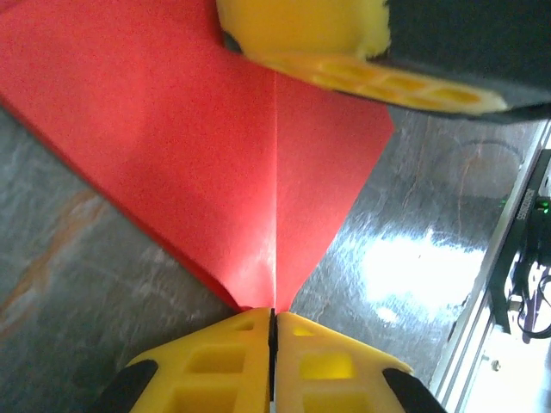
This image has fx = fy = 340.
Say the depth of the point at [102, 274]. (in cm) around 6.6cm
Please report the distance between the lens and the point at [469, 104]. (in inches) around 2.6in
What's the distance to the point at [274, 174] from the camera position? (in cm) around 9.5cm
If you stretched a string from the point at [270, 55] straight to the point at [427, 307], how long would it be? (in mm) around 162mm
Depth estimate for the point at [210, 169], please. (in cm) around 8.1cm
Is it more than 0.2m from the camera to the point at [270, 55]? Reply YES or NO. NO
